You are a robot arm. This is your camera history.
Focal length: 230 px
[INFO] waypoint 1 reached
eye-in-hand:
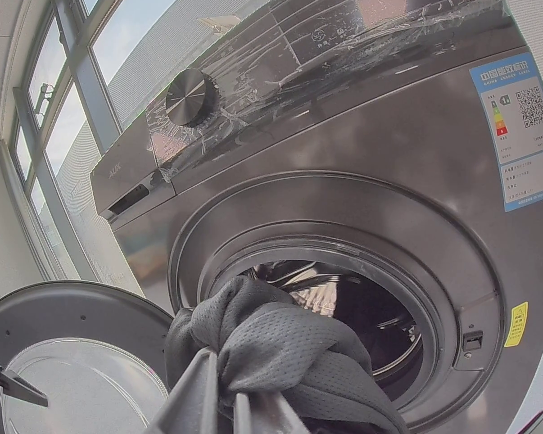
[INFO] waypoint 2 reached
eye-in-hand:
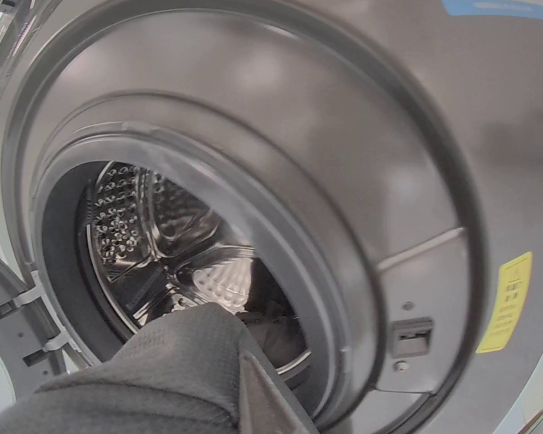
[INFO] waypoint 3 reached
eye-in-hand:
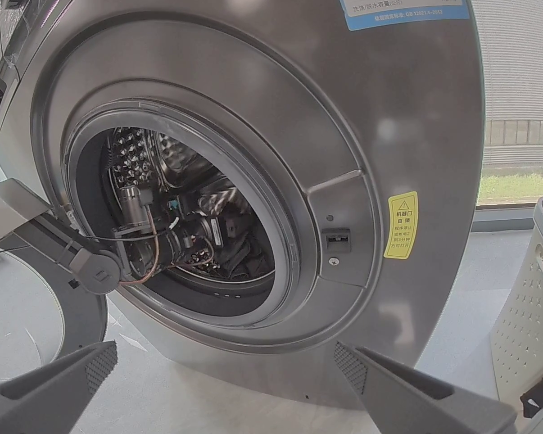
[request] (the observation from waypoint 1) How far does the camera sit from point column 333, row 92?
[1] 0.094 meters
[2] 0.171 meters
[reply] [2] 0.171 meters
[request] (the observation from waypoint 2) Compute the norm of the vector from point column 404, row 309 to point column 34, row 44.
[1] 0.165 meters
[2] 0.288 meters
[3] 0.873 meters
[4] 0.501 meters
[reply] [2] 0.288 meters
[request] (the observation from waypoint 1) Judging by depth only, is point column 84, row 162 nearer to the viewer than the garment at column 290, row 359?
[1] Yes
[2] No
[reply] [2] No
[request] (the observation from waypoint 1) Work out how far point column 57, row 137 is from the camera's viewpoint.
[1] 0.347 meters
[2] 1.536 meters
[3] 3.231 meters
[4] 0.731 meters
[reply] [2] 1.536 meters
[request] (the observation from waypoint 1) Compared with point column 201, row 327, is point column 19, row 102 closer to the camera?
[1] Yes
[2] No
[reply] [2] No
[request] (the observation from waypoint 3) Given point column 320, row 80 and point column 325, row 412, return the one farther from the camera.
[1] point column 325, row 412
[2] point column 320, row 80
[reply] [1] point column 325, row 412
